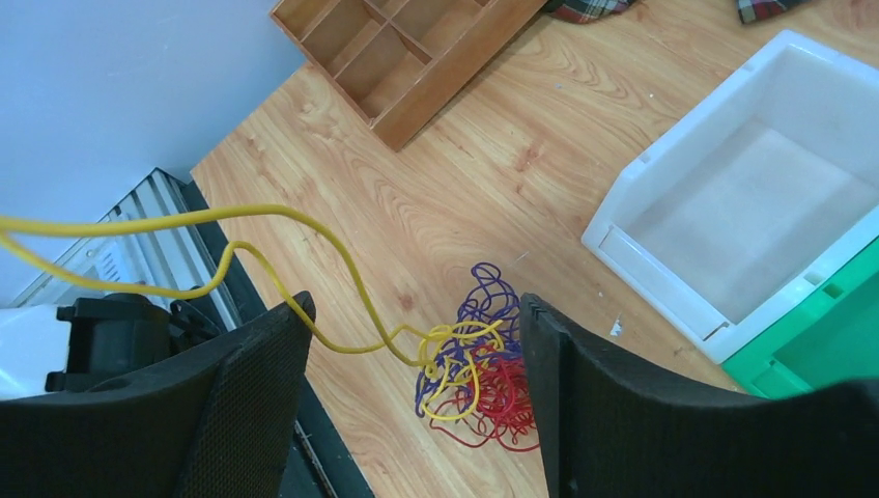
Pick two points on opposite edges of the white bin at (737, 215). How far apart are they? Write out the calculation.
Actual size ≈ 12.2 cm
Opposite edges: (692, 112), (832, 273)
Size in the image = √((832 - 692)² + (273 - 112)²) = 213 px
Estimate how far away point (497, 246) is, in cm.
38.7
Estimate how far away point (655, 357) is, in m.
0.316
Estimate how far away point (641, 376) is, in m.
0.079
